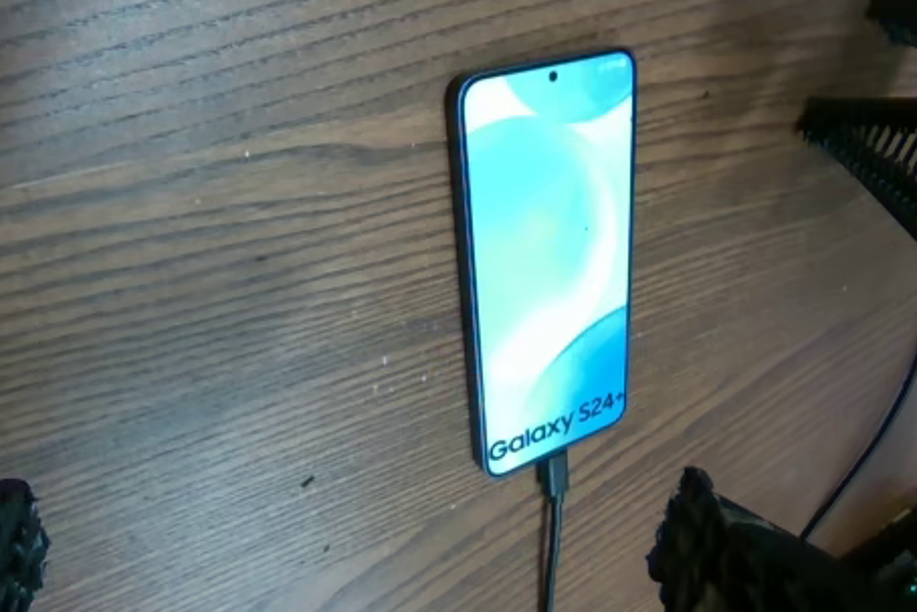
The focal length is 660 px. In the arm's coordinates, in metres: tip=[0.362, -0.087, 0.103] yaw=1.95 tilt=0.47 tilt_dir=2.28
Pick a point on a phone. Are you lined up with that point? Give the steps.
Phone: pixel (538, 114)
Going straight down, the gripper lands at: (189, 293)
Gap right in the image ≈ 0.116 m
Gap up in the image ≈ 0.051 m
Image right, in the arm's axes = (cos(yaw), sin(yaw)) = (cos(1.95), sin(1.95)) = (-0.370, 0.929)
Image up, in the arm's axes = (-sin(yaw), cos(yaw)) = (-0.929, -0.370)
Move = gap right * image right + gap up * image up = 0.116 * (-0.370, 0.929) + 0.051 * (-0.929, -0.370) = (-0.090, 0.089) m
Goal = tip + move = (0.362, -0.087) + (-0.090, 0.089) = (0.272, 0.002) m
Length of the move = sqrt((-0.090)^2 + 0.089^2) = 0.127 m
Lined up (within 0.02 m)? 0.127 >= 0.02, so no
